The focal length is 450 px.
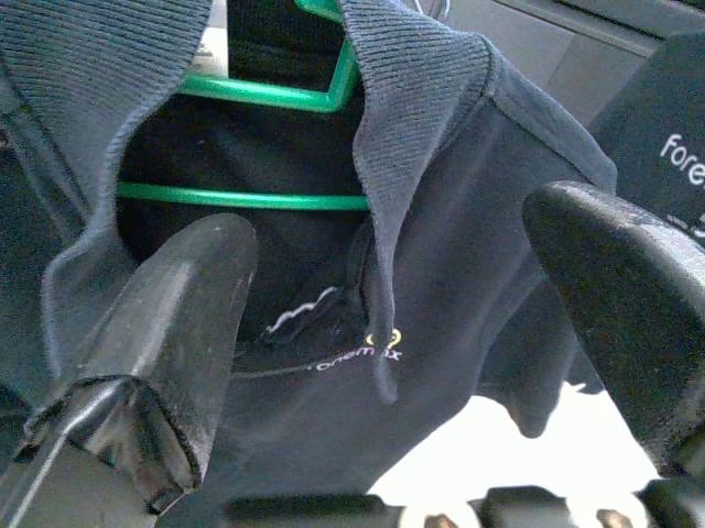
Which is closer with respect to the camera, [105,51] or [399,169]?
[105,51]

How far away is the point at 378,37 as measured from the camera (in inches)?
4.34

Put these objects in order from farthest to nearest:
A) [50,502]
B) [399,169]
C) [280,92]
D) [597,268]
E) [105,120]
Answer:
[280,92]
[399,169]
[105,120]
[597,268]
[50,502]

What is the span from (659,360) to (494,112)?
0.117 meters

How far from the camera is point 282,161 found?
165mm

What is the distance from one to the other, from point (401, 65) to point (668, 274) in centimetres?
7.8

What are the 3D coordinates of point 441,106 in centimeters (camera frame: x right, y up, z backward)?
(2.5, 4.3, -12.5)

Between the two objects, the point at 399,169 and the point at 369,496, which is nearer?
the point at 369,496

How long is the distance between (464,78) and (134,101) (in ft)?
0.292

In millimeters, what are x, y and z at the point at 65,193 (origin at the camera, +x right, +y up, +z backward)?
(-72, 17, -113)

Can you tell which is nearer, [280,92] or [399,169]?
[399,169]

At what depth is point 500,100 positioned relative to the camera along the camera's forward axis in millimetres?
157

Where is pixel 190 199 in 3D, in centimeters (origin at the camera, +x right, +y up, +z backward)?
(-5.6, 2.1, -15.7)

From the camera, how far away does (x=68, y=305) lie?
12.0 cm

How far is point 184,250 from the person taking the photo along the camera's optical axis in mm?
75

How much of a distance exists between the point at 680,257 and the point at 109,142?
11.2cm

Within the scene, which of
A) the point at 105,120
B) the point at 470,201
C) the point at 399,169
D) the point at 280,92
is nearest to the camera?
the point at 105,120

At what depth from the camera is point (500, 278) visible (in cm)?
20.4

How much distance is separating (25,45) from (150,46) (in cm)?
3.5

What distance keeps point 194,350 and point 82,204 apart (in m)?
0.072

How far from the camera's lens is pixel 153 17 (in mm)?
98

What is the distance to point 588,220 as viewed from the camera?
82mm

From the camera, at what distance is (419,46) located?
115 millimetres
